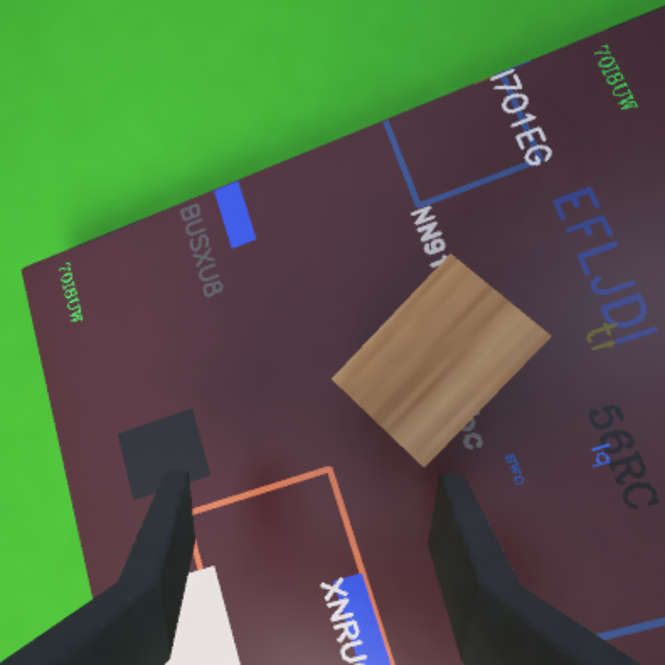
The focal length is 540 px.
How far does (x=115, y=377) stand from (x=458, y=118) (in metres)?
0.121

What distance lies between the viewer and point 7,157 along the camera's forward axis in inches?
8.03

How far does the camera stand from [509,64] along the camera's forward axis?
0.182m

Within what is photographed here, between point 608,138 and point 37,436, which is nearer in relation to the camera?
point 608,138

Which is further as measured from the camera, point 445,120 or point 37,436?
point 37,436

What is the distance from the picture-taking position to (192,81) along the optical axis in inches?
7.79

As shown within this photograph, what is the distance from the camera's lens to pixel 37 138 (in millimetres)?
203

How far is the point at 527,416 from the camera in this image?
0.450 ft

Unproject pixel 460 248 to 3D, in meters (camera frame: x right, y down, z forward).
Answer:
(0.033, -0.022, 0.147)

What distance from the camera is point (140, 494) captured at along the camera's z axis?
14.7 cm

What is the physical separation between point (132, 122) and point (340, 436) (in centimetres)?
14.2

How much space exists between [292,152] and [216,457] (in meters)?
0.106

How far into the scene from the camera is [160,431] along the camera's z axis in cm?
14.9

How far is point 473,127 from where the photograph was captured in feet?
0.499

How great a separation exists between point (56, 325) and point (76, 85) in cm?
10.4

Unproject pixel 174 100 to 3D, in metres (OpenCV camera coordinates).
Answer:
(-0.058, -0.085, 0.198)

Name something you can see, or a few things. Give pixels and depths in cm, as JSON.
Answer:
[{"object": "book", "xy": [559, 462], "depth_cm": 13.4}, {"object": "block", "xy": [440, 359], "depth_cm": 11.2}]
